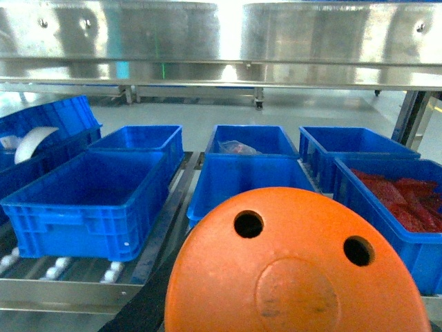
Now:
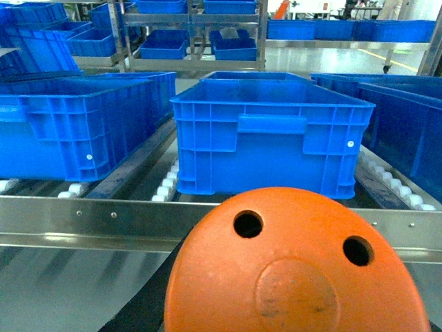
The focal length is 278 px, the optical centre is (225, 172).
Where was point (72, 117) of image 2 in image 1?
[115, 220]
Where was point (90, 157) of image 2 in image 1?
[127, 244]
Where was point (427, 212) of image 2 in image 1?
hidden
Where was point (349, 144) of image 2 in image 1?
hidden
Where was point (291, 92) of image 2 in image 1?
[280, 165]
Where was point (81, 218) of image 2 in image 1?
[125, 296]
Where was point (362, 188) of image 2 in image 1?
hidden
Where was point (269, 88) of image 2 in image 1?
[262, 163]
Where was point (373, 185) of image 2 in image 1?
hidden
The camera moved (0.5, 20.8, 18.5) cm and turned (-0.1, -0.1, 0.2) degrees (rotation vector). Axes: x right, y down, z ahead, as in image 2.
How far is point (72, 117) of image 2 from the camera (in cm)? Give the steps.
Same point in image 1: (115, 220)
Lens distortion: small
With the camera's turn undone = (115, 220) rotated by (0.1, 0.1, -0.2) degrees = (116, 220)
Parallax in y = 220 - 117 = 103 px
Pixels from centre = 220 - 172 = 48 px
Depth = (focal length * move down - pixels from centre * move ahead) / parallax = (278 * 20.8 - 48 * 18.5) / 103 = (5782.4 - 888) / 103 = 4894.4 / 103 = 47.5 cm
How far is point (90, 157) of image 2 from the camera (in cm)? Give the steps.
Same point in image 1: (127, 244)
Lens distortion: small
With the camera's turn undone = (127, 244) rotated by (0.1, 0.1, -0.2) degrees = (128, 244)
Parallax in y = 244 - 157 = 87 px
Pixels from centre = 244 - 172 = 72 px
Depth = (focal length * move down - pixels from centre * move ahead) / parallax = (278 * 20.8 - 72 * 18.5) / 87 = (5782.4 - 1332) / 87 = 4450.4 / 87 = 51.2 cm
